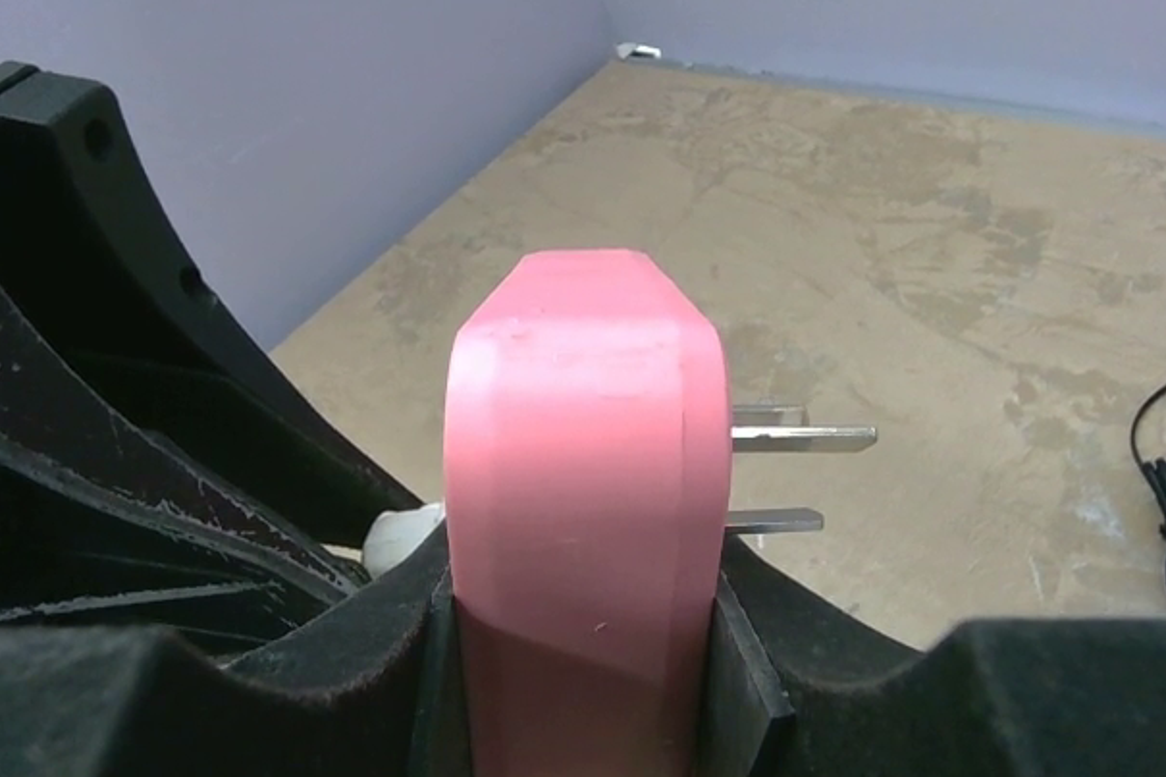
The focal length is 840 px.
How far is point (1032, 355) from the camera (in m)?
0.40
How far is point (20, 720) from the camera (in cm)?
3.2
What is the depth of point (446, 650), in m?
0.09
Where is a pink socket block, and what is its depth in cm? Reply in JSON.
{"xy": [584, 384], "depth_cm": 8.6}
